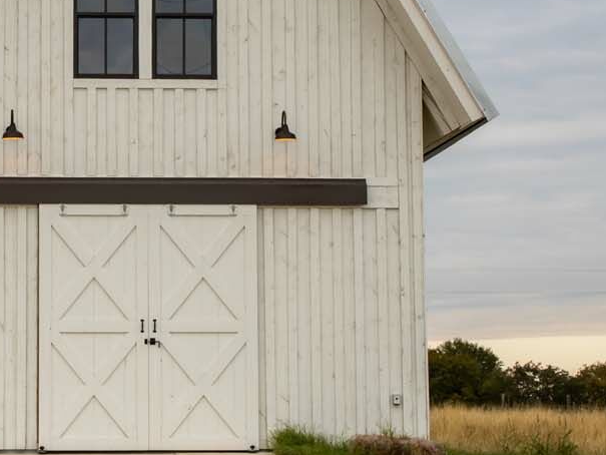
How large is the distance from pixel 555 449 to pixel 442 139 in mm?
3933

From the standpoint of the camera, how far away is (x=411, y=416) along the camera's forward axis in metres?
16.9

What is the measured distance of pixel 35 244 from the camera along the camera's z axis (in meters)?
16.3

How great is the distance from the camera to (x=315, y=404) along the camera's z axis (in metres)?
16.7

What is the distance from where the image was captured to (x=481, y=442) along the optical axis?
20428 millimetres

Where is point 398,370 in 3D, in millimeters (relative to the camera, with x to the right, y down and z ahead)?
(946, 1442, 16867)

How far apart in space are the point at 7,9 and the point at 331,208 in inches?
153

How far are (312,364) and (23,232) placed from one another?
10.6 ft

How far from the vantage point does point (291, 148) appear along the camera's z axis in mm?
16838

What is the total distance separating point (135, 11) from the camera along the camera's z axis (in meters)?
16.7

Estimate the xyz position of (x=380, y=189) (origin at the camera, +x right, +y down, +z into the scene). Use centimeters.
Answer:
(78, -39, 1697)

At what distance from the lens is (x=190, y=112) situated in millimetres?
16655

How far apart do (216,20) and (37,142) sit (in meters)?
2.26

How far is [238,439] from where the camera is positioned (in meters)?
16.5

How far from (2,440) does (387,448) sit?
3771 mm

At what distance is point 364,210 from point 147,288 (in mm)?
2364

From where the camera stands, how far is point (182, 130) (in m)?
16.6

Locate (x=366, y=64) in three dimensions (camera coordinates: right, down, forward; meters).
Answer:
(0.64, -1.69, 17.10)
